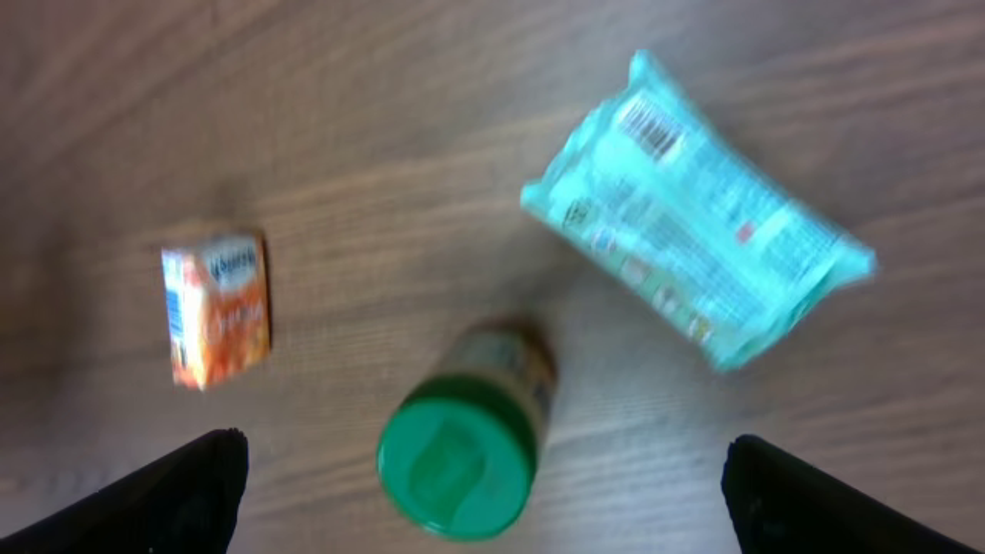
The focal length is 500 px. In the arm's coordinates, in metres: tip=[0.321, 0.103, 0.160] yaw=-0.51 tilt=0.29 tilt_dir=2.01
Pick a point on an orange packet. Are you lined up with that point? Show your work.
Orange packet: at (217, 270)
Going straight down, the gripper lands at: (569, 262)
Offset right in the picture ≈ -0.180 m
Offset up in the picture ≈ -0.007 m
Picture right, in the arm's axes = (cos(yaw), sin(yaw)) = (cos(-0.51), sin(-0.51)) = (0.873, -0.488)
Picture up, in the arm's axes = (-sin(yaw), cos(yaw)) = (0.488, 0.873)
Move = offset right * picture right + offset up * picture up = -0.180 * (0.873, -0.488) + (-0.007) * (0.488, 0.873) = (-0.161, 0.082) m
Goal = tip + move = (0.321, 0.103) + (-0.161, 0.082) = (0.160, 0.185) m
Length of the move = sqrt((-0.161)^2 + 0.082^2) = 0.181 m
Lined up (within 0.02 m)? 0.181 >= 0.02, so no
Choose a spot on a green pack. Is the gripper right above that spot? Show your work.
Green pack: at (657, 200)
Going straight down, the gripper lands at: (569, 262)
Offset right in the picture ≈ 0.038 m
Offset up in the picture ≈ 0.034 m
Picture right, in the arm's axes = (cos(yaw), sin(yaw)) = (cos(-0.51), sin(-0.51)) = (0.873, -0.488)
Picture up, in the arm's axes = (-sin(yaw), cos(yaw)) = (0.488, 0.873)
Move = offset right * picture right + offset up * picture up = 0.038 * (0.873, -0.488) + 0.034 * (0.488, 0.873) = (0.050, 0.011) m
Goal = tip + move = (0.321, 0.103) + (0.050, 0.011) = (0.371, 0.114) m
Length of the move = sqrt(0.050^2 + 0.011^2) = 0.051 m
Lined up (within 0.02 m)? 0.051 >= 0.02, so no
